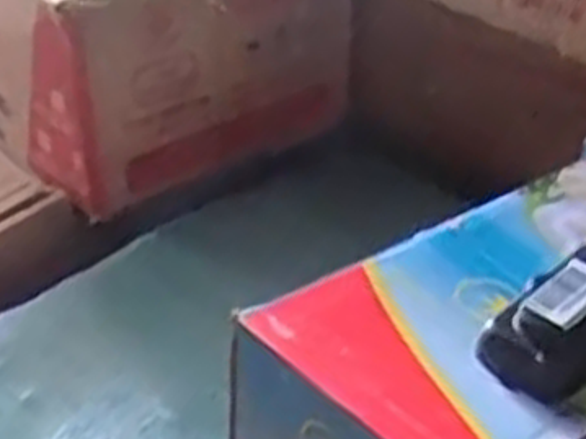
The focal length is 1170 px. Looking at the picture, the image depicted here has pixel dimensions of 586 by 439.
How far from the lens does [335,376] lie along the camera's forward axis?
1.766 ft

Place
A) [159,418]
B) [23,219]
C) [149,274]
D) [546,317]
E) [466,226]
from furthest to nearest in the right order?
[23,219]
[149,274]
[159,418]
[466,226]
[546,317]

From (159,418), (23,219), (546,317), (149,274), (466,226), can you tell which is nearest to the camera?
(546,317)

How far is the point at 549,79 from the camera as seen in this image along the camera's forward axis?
1.16m

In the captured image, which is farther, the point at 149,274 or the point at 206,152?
the point at 206,152

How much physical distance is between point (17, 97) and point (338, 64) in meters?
0.35

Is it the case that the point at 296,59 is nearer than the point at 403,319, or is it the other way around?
the point at 403,319

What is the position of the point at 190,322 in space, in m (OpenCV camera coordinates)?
(-0.088, 0.089, 1.043)

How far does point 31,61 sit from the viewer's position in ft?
3.96

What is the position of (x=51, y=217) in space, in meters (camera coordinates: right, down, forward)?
(-0.244, -0.003, 1.226)

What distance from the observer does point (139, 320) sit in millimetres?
1042

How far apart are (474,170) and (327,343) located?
33.19 inches

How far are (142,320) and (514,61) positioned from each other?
0.45m

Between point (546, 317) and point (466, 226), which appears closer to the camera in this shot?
point (546, 317)

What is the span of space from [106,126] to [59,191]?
8.4 centimetres

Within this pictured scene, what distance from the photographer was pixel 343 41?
131.7cm

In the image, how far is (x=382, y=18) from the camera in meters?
1.26

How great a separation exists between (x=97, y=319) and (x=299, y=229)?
0.677 feet

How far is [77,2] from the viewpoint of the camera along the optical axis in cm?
109.8

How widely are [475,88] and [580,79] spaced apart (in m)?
0.15

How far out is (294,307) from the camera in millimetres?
587

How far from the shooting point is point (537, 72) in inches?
45.71

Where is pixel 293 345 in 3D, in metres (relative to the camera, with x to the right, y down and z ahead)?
(0.000, 0.059, 0.559)
